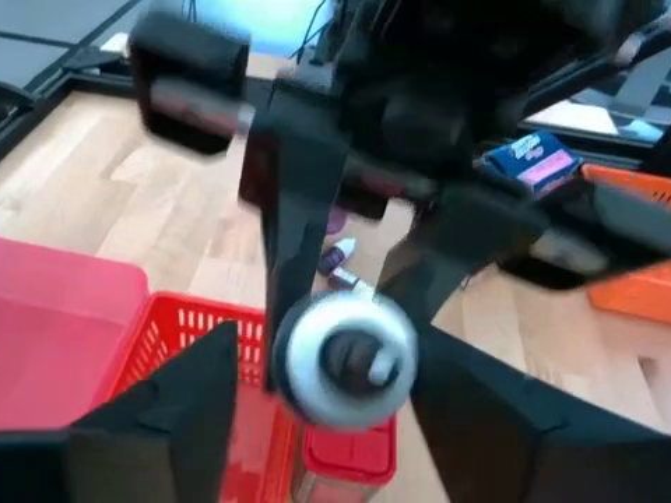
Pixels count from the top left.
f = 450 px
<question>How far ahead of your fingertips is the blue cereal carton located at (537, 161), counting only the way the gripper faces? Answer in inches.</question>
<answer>roughly 9.6 inches</answer>
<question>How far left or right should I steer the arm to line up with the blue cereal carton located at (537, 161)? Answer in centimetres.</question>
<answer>18.6 centimetres right</answer>
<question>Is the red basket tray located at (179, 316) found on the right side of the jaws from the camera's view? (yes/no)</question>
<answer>no</answer>
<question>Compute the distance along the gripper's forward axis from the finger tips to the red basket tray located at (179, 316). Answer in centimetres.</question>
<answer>roughly 18.7 centimetres</answer>
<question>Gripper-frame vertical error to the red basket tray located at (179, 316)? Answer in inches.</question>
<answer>3.7 inches down</answer>
